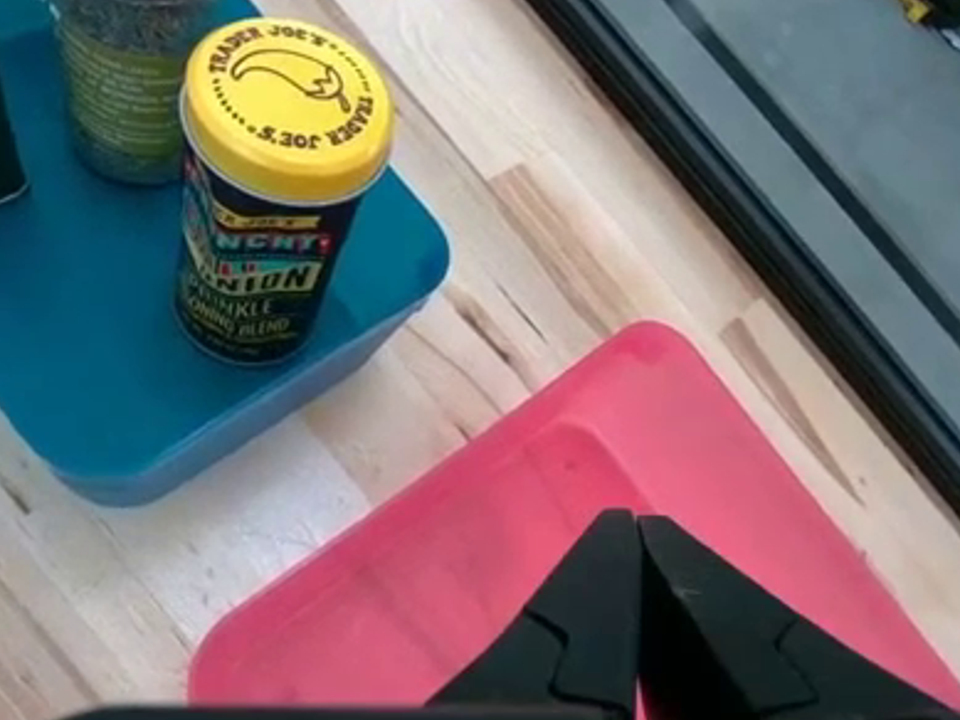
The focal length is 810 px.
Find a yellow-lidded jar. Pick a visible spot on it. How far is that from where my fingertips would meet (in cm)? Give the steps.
Where the fingertips would meet: pixel (643, 548), depth ≈ 10.9 cm
Yellow-lidded jar: pixel (285, 107), depth ≈ 18.8 cm
Ahead = object depth - fingertip depth = 18.8 - 10.9 = 7.9 cm
Right of the fingertips ≈ -7.7 cm
Down from the fingertips ≈ -9.0 cm
Straight-line distance = √(ahead² + right² + down²) = √(7.9² + (-7.7)² + (-9.0)²) = 14.2 cm
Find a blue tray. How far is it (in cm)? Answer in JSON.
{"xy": [38, 284], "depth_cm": 25.7}
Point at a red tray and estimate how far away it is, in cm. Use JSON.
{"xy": [637, 440], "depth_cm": 31.9}
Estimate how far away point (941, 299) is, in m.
1.910
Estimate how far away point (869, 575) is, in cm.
27.3
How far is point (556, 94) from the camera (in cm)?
38.9
